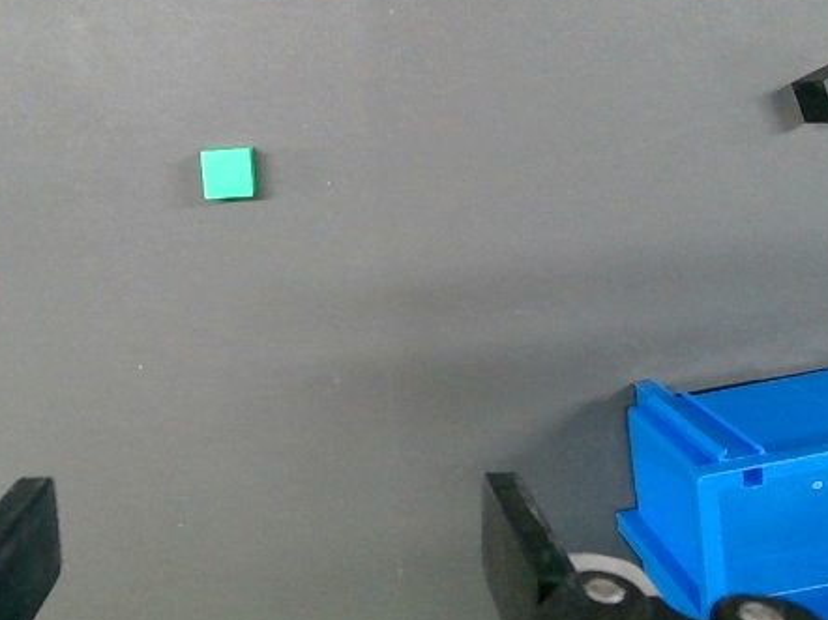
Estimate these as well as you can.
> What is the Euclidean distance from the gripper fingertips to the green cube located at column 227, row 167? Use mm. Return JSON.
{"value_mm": 384}
